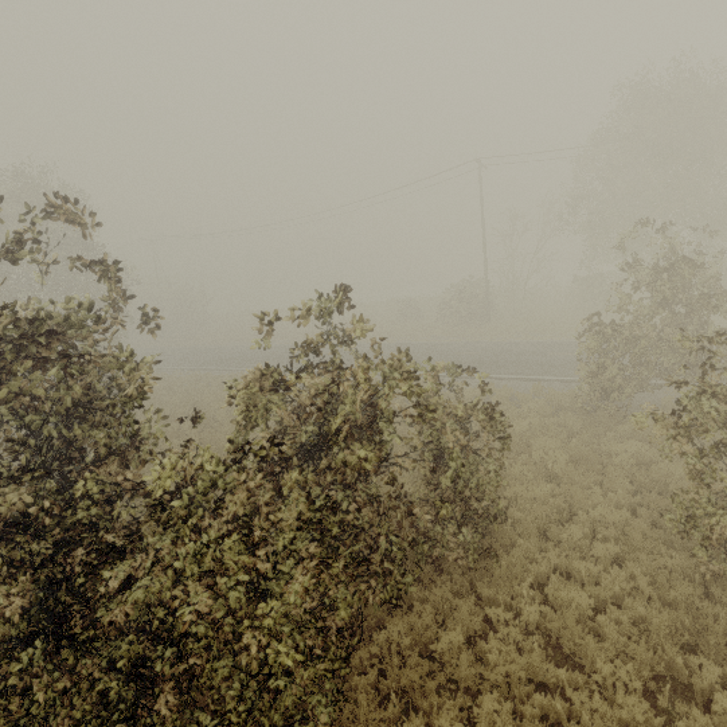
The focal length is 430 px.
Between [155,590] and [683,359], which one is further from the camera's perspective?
[683,359]

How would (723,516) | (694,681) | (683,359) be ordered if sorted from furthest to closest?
(683,359) → (723,516) → (694,681)

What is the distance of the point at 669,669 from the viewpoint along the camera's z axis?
6.44 m

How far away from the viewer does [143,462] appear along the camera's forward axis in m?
6.83

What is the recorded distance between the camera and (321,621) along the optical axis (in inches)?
224

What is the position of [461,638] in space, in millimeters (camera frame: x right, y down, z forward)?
(1524, 4258, 6892)

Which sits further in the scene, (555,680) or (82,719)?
(555,680)

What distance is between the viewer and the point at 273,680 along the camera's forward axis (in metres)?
4.95

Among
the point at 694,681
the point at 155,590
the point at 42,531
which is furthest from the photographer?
the point at 694,681

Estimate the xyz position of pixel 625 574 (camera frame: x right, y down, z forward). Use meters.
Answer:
(4.72, 3.78, 7.92)

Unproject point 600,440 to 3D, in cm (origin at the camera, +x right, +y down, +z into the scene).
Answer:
(709, 227, 1299)

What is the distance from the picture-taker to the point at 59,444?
675 centimetres

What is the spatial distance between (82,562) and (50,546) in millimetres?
403

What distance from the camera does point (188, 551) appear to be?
439cm

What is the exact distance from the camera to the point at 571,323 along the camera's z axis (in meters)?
28.3

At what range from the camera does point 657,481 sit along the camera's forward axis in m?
10.4

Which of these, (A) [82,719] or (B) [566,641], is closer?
(A) [82,719]

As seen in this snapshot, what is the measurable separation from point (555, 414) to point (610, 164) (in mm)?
18426

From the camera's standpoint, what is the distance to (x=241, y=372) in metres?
28.1

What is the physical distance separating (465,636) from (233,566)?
195 inches

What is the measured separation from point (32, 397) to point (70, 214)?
2767 mm

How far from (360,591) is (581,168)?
30.8 metres
